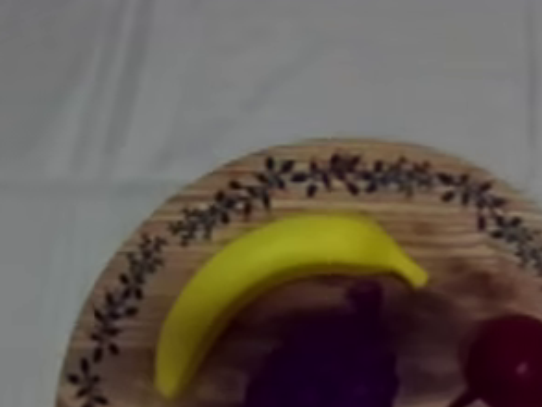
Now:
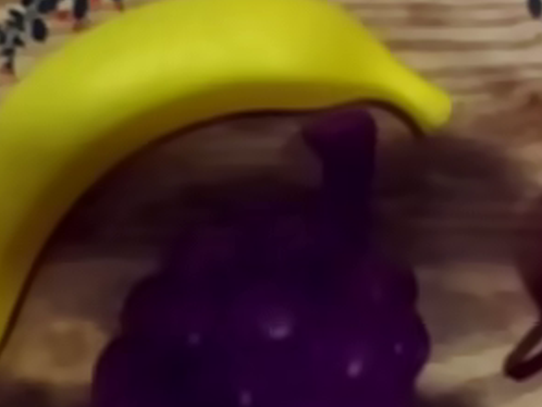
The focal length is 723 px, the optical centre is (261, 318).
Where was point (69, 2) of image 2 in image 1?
[241, 205]
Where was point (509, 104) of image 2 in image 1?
[460, 277]
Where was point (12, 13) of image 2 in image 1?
[210, 207]
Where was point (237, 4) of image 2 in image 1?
[326, 224]
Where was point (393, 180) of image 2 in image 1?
[397, 313]
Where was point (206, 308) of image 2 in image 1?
[300, 362]
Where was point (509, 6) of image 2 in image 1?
[467, 224]
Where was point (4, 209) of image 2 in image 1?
[208, 311]
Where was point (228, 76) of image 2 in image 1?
[319, 259]
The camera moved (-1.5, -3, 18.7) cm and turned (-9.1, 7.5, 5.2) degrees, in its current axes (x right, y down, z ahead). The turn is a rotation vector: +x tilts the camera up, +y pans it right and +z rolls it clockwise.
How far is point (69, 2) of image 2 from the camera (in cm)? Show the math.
In image 1: (241, 205)
Lens distortion: too large to triangulate
Depth by eye ≈ 18.4 cm
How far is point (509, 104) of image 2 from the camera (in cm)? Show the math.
In image 1: (460, 277)
Lens distortion: too large to triangulate
Depth by eye ≈ 17.6 cm
